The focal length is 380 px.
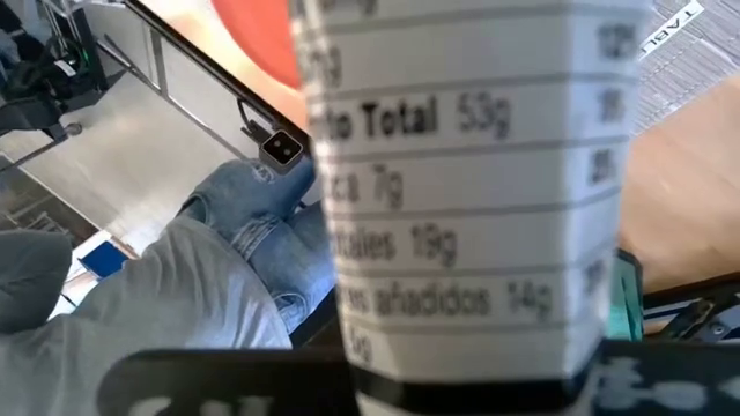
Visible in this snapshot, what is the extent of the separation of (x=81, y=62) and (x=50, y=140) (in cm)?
406.8

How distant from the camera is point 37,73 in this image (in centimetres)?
65.4

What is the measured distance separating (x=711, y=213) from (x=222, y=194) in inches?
28.46

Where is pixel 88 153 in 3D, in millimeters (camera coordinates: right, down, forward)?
(-2776, -538, 3701)

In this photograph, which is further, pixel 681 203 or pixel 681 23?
pixel 681 203

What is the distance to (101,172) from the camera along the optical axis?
145.86 inches

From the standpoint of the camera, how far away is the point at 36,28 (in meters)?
0.659

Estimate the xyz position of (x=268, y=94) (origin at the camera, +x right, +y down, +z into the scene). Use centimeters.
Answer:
(-13.4, -15.3, 50.9)

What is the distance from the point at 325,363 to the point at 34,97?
872 millimetres

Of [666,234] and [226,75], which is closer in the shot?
[666,234]

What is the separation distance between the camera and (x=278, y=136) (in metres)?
0.507

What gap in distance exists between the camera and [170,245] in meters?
0.662

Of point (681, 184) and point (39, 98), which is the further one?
point (39, 98)

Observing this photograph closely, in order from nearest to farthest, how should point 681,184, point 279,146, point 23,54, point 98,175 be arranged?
point 681,184
point 279,146
point 23,54
point 98,175

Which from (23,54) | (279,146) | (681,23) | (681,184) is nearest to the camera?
(681,23)

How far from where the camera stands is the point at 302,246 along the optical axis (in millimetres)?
758

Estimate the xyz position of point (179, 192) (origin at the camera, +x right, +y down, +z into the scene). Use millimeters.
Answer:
(-1589, -125, 3169)

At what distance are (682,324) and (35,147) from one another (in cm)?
498.9

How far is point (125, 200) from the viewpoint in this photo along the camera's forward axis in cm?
357.4

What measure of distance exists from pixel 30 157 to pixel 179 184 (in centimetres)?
193.8

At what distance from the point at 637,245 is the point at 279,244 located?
0.577 m

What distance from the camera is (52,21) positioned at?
26.24 inches

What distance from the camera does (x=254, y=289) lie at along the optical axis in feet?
2.213
